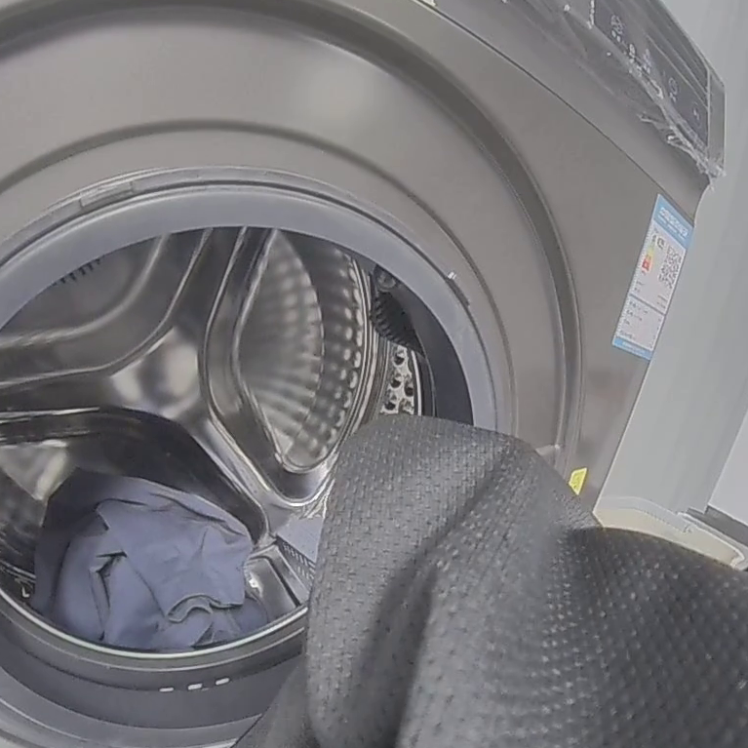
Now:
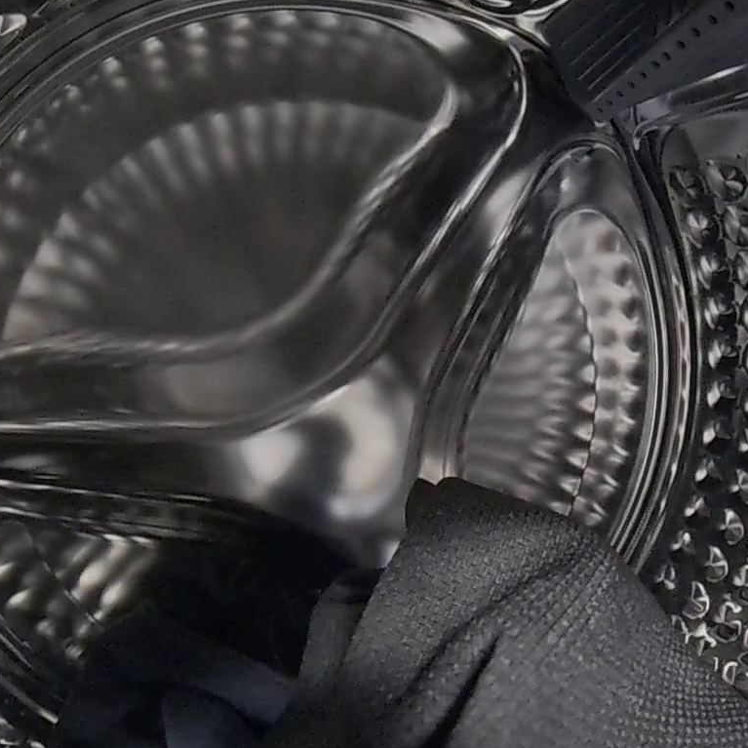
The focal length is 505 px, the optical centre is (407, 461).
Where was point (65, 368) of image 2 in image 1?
[15, 352]
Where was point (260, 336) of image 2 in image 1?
[115, 318]
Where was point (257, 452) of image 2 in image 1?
[121, 380]
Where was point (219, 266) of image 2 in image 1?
[86, 286]
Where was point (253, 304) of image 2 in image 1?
[107, 303]
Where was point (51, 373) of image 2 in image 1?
[2, 356]
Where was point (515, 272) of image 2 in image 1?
[249, 258]
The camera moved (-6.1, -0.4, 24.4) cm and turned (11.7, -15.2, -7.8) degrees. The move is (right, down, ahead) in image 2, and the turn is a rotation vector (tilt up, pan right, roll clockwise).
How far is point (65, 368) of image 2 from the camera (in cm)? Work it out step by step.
Same point in image 1: (15, 352)
Lens distortion: too large to triangulate
Depth ≈ 21.3 cm
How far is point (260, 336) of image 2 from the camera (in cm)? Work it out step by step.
Same point in image 1: (115, 318)
Lens distortion: too large to triangulate
Depth ≈ 22.4 cm
